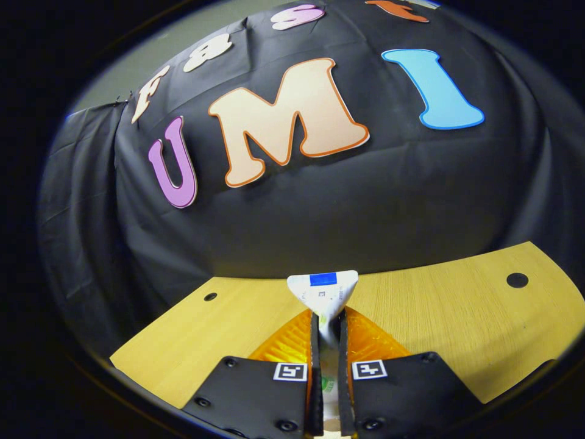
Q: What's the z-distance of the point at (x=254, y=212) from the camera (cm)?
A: Roughly 50.9 centimeters.
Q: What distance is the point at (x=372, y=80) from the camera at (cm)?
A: Roughly 30.1 centimeters.
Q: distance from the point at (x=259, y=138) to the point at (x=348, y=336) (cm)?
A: Roughly 46.9 centimeters.
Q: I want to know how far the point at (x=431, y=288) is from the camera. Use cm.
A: Roughly 30.1 centimeters.
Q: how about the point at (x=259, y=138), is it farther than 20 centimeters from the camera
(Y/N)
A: Y.
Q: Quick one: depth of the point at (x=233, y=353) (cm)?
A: Roughly 29.4 centimeters.
